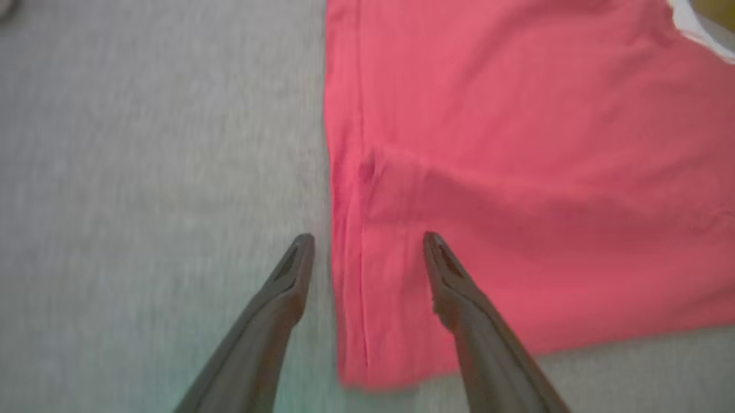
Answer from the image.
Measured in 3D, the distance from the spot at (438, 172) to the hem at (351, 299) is 60 mm.
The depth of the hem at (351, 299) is 102 mm.
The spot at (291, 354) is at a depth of 95 mm.
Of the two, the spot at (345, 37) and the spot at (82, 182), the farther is the spot at (345, 37).
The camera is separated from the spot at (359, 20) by 139 mm.
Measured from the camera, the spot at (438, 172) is 114 mm away.
